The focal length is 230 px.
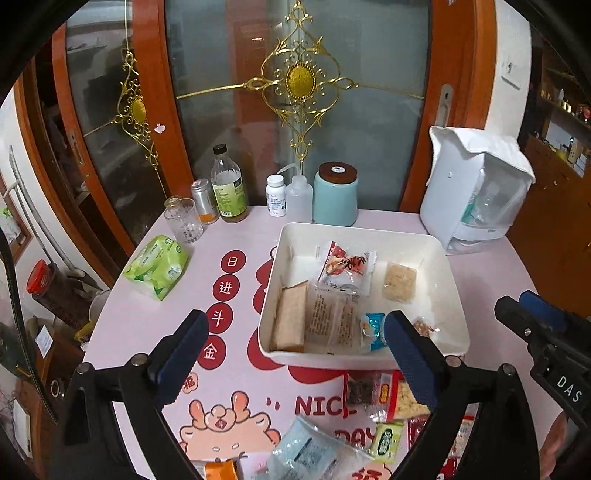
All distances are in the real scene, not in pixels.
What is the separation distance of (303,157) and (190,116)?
311mm

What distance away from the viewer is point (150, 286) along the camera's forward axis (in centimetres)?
38.3

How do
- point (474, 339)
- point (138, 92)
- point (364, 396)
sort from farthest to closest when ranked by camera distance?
point (138, 92) > point (474, 339) > point (364, 396)

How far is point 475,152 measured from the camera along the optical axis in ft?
0.93

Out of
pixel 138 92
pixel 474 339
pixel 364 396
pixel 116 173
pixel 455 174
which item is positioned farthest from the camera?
pixel 116 173

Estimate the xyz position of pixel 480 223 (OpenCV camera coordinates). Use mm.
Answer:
(421, -60, 383)

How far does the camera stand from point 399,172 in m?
0.55

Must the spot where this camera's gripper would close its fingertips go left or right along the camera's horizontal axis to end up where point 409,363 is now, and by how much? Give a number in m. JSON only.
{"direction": "right", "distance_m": 0.049}

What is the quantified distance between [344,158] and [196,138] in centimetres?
38.6

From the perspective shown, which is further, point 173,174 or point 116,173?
point 116,173

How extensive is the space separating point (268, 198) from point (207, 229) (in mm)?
175

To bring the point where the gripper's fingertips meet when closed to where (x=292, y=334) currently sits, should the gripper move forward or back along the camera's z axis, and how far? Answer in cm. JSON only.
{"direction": "forward", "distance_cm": 19.7}

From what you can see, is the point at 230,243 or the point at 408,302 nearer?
the point at 408,302

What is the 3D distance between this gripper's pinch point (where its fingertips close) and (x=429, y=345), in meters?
0.08

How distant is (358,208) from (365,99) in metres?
0.32

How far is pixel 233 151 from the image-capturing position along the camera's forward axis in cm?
53.1

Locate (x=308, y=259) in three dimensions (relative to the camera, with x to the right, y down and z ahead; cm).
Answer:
(3.1, 1.8, 47.2)

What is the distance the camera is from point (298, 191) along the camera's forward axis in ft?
1.54

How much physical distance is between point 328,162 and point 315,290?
0.30m

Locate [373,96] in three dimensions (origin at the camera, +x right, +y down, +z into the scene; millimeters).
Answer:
(182, -349, 407)

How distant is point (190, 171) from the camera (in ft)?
1.81

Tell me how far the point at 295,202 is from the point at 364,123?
25.8 centimetres

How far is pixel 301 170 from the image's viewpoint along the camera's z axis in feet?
1.83

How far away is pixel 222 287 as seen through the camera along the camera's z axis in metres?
0.43

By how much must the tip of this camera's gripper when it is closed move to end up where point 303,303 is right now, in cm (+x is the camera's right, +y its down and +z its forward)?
(1.5, 5.0, 22.7)

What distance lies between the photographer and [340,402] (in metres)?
0.28
